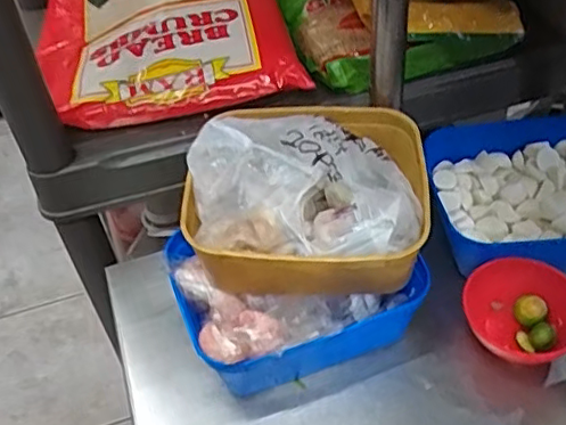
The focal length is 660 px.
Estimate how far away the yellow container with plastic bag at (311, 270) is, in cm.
56.3
